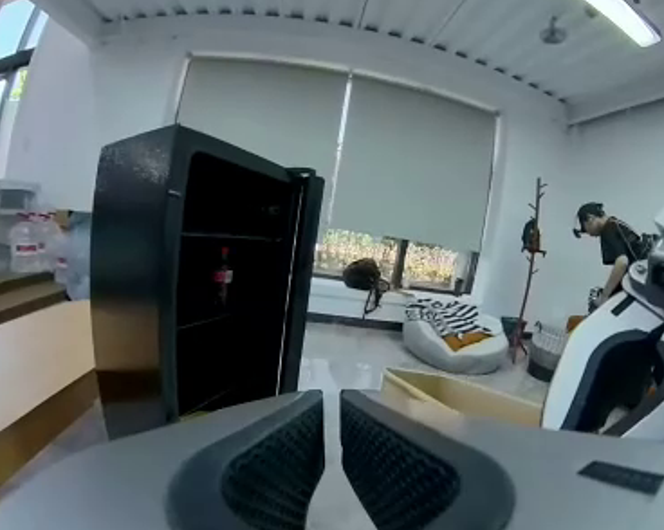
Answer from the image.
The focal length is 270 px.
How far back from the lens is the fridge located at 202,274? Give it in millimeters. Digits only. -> 603
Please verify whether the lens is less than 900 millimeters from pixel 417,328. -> no
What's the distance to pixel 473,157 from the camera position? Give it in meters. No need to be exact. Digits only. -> 2.55
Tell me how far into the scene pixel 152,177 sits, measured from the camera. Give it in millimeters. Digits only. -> 355
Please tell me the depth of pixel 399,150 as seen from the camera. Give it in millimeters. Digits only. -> 2458
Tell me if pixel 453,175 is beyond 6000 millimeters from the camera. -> no
